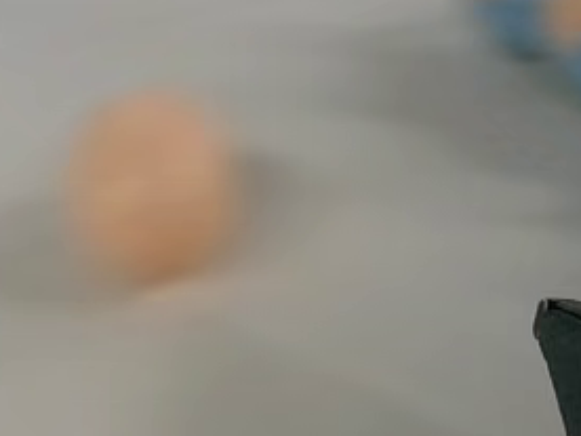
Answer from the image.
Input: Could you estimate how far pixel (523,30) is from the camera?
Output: 28.4 centimeters.
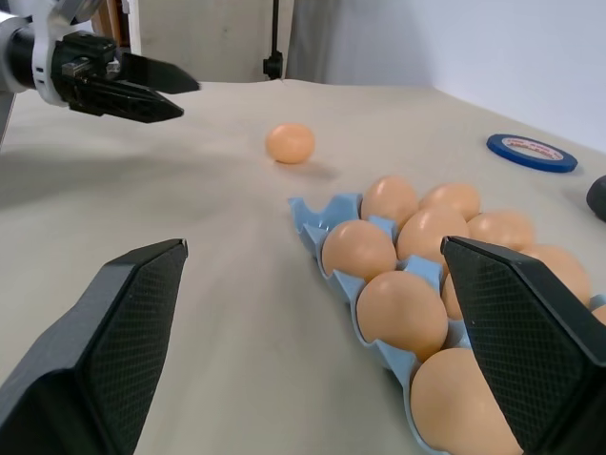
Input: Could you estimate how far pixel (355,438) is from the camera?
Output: 15.6 centimeters.
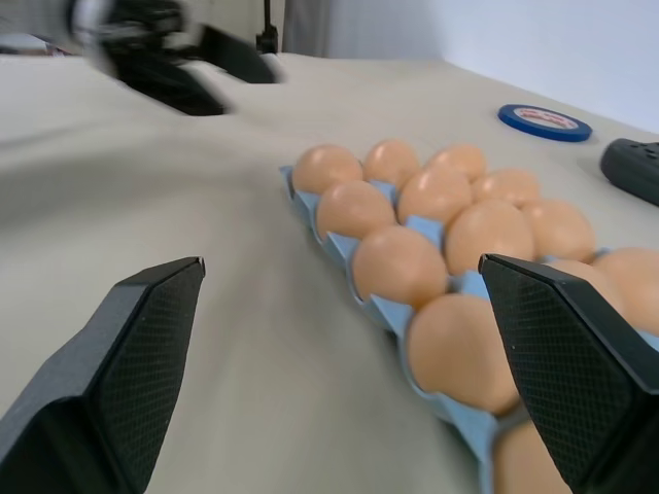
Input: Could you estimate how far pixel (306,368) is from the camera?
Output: 17.2 centimeters.
